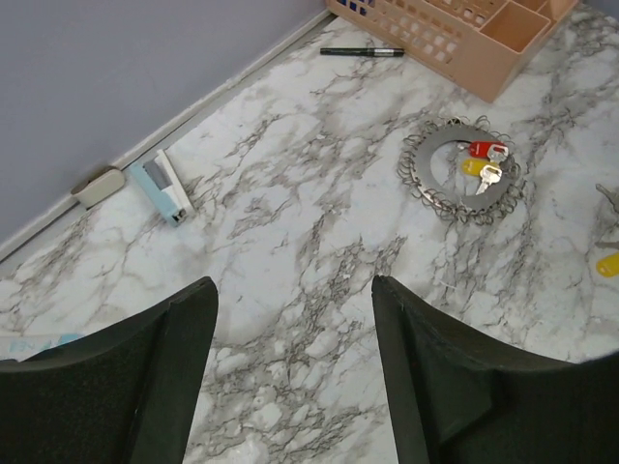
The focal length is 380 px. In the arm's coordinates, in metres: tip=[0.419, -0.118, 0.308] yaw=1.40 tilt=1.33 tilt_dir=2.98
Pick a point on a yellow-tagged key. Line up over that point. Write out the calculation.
Yellow-tagged key: pixel (471, 166)
Where the gripper would land: (309, 373)
Error right in the picture ≈ 0.218 m
Error up in the picture ≈ 0.259 m
Picture right, in the arm's axes = (cos(yaw), sin(yaw)) = (cos(1.40), sin(1.40)) = (0.170, 0.985)
Picture up, in the arm's axes = (-sin(yaw), cos(yaw)) = (-0.985, 0.170)
Move = error right × picture right + error up × picture up = 0.218 × (0.170, 0.985) + 0.259 × (-0.985, 0.170) = (-0.218, 0.259) m
New position = tip + move = (0.419, -0.118) + (-0.218, 0.259) = (0.201, 0.141) m
Length of the move = √((-0.218)² + 0.259²) = 0.339 m
Lined up already (within 0.02 m)? 0.339 ≥ 0.02, so no
